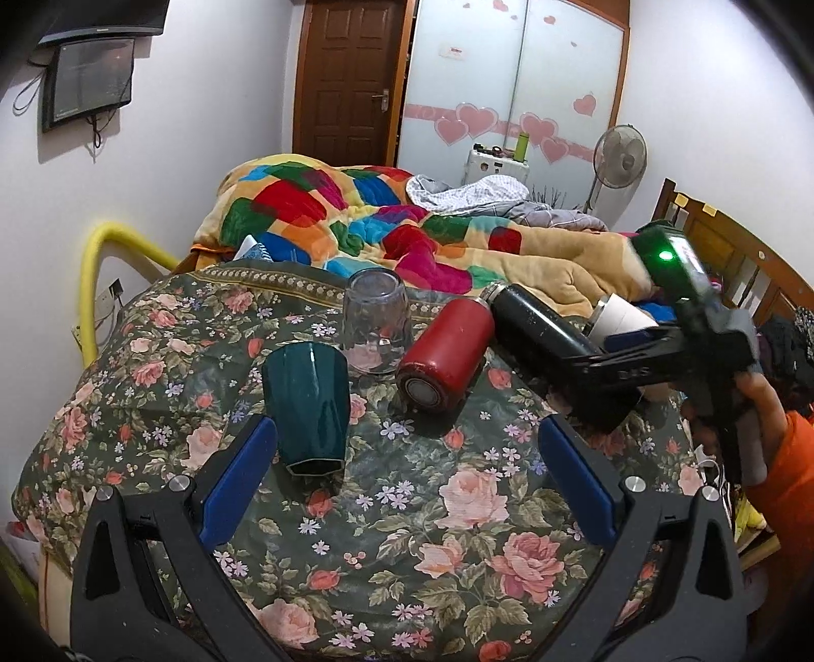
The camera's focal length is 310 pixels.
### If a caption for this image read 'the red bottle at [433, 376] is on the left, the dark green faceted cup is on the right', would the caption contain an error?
yes

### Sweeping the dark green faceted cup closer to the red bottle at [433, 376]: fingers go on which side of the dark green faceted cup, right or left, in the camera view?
left

